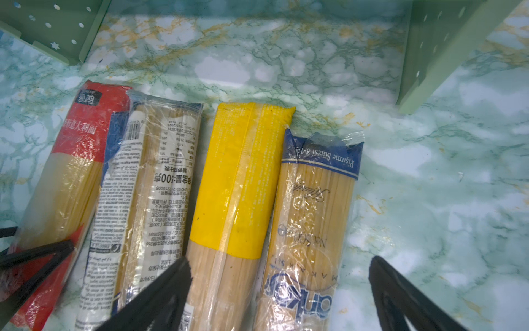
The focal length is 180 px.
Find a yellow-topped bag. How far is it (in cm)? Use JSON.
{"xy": [243, 160], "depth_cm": 18.2}
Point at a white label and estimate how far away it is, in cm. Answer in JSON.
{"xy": [164, 229], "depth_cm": 17.3}
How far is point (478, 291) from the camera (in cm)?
14.9
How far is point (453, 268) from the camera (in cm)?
15.5
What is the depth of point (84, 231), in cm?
22.6
